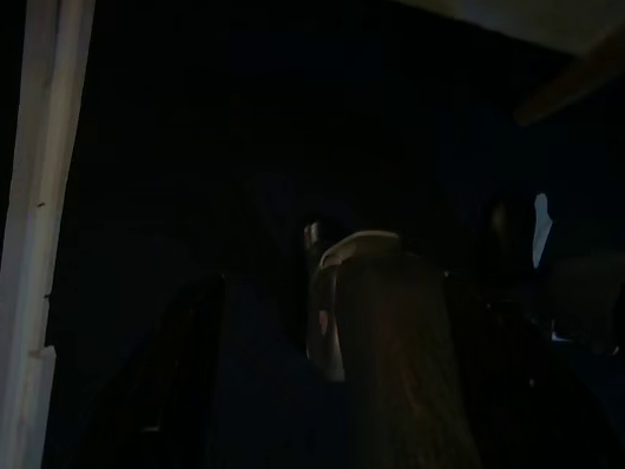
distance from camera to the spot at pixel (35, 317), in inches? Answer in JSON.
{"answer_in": 22.9}

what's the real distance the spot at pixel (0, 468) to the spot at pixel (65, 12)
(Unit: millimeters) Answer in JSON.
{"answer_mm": 567}

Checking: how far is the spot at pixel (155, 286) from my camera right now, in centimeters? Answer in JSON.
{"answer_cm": 59.8}

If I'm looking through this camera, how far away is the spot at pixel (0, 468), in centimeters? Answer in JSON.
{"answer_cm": 60.0}

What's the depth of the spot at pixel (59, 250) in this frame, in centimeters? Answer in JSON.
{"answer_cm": 57.5}

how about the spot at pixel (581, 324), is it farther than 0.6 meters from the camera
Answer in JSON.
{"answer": false}

